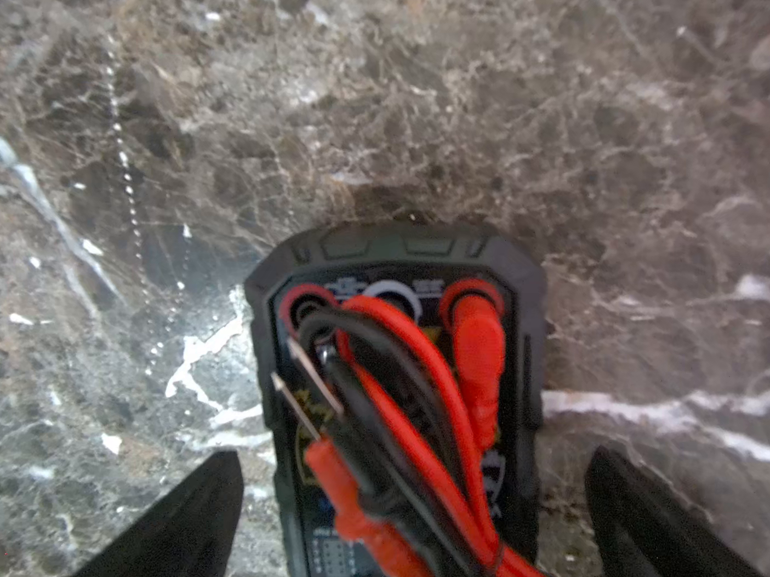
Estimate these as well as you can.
Relative to the gripper's fingertips, the black multimeter at (400,263) is positioned 0.003 meters to the left, 0.054 meters up and 0.005 meters forward.
